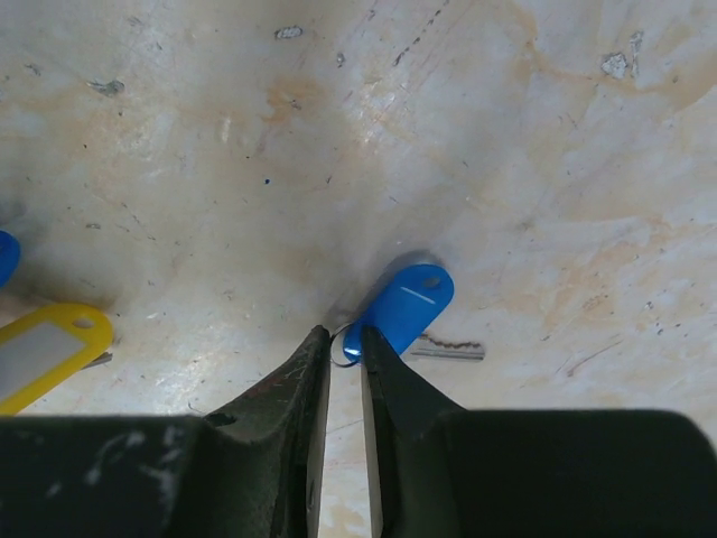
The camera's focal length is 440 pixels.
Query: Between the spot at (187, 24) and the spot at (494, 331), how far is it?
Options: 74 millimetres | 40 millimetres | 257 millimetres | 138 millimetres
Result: 138 millimetres
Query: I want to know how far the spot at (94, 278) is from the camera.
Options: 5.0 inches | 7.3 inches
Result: 5.0 inches
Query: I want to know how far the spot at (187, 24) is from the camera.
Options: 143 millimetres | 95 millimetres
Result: 95 millimetres
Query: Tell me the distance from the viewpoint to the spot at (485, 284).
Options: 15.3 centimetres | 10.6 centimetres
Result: 15.3 centimetres
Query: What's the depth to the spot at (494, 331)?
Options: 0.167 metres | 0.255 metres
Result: 0.167 metres
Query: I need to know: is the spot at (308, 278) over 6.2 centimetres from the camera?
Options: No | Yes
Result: Yes
